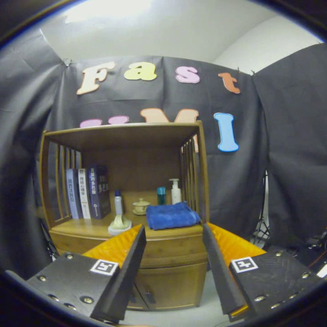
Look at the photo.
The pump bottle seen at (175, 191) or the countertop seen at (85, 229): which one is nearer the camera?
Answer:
The countertop.
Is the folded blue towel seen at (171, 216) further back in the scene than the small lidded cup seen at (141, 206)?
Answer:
No.
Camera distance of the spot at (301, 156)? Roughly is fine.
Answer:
~65 centimetres.
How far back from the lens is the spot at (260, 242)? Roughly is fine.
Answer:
~90 centimetres.
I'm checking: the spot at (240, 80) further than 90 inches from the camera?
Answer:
No.
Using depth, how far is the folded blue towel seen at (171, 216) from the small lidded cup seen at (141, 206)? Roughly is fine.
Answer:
~20 centimetres.
